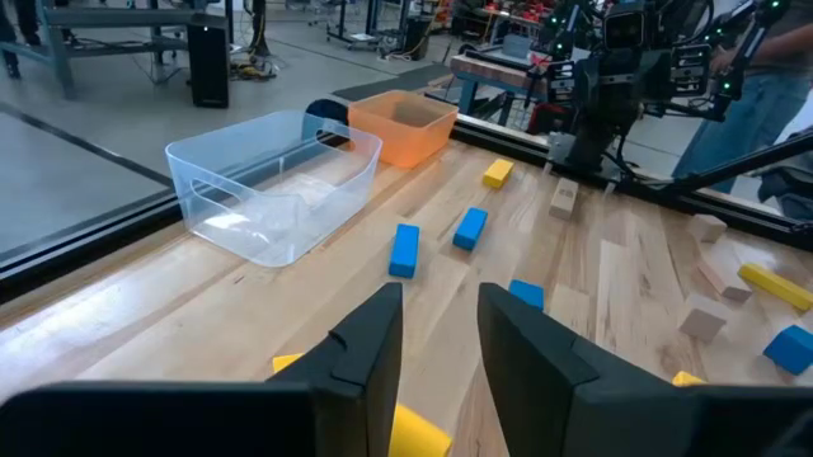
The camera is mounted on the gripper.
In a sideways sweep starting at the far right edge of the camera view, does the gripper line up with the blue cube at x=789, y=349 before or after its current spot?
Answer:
before
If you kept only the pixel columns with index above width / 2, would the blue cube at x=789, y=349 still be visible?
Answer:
yes
